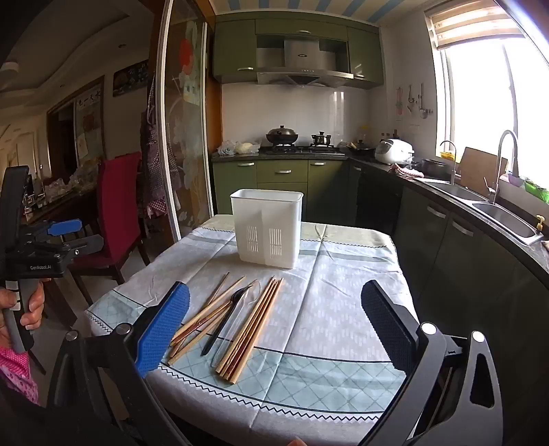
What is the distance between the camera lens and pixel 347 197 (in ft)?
6.38

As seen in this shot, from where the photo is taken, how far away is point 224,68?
5.125 ft

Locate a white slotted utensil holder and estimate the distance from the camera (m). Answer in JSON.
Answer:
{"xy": [267, 226], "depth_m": 0.424}

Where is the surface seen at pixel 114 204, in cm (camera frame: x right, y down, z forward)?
(-85.6, -11.7, 90.9)

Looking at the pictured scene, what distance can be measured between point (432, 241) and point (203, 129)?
5.859 ft

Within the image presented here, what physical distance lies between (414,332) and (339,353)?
0.25 metres

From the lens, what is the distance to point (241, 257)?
48.5 centimetres

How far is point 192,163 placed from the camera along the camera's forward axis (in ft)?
4.56

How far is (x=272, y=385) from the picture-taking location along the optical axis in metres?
0.22

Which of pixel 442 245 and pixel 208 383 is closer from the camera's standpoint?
pixel 208 383

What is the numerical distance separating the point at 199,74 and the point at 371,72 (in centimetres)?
166.5

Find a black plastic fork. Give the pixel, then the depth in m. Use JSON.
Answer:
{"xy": [227, 316], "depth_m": 0.332}

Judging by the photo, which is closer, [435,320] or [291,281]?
[291,281]

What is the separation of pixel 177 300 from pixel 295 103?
245.8 centimetres

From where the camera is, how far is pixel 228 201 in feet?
6.50

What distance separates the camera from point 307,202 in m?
2.01

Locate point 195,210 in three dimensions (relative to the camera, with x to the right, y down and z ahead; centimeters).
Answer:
(-56.7, -12.1, 148.0)

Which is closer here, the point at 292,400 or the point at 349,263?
the point at 292,400

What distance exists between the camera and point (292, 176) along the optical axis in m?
1.89
